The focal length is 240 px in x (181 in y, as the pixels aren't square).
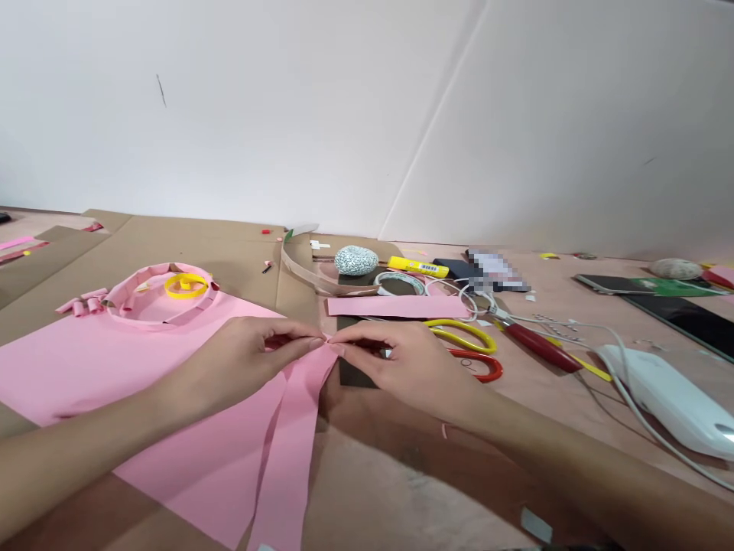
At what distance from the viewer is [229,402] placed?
0.16 meters

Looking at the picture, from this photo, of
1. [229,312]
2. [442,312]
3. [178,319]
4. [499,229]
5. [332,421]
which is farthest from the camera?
[499,229]

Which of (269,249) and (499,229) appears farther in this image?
(499,229)

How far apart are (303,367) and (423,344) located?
0.420 feet

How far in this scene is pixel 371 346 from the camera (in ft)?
0.86

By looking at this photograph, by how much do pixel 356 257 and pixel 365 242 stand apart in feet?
0.58

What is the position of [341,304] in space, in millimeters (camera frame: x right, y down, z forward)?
(-40, 58, 367)

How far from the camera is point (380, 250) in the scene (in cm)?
57.7

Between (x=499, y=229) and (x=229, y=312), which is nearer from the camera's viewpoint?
(x=229, y=312)

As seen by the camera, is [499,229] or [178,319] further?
[499,229]

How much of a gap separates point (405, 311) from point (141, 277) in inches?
14.98

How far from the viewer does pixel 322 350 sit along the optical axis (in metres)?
0.24

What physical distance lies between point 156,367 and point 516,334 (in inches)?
18.71

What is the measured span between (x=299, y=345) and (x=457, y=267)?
16.61 inches

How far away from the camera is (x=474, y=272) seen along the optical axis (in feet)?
1.74

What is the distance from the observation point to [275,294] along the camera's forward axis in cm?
35.0

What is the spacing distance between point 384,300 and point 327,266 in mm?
145

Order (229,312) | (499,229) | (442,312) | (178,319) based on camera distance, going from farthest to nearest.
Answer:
(499,229) > (442,312) > (229,312) > (178,319)

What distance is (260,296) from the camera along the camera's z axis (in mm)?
336

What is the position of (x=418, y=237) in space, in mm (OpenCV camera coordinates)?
(128, -129, 662)

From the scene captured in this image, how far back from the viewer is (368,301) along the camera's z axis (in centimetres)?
38.5

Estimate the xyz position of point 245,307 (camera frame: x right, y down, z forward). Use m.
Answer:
(-0.168, 0.059, 0.308)

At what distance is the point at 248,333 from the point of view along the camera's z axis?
18.0cm
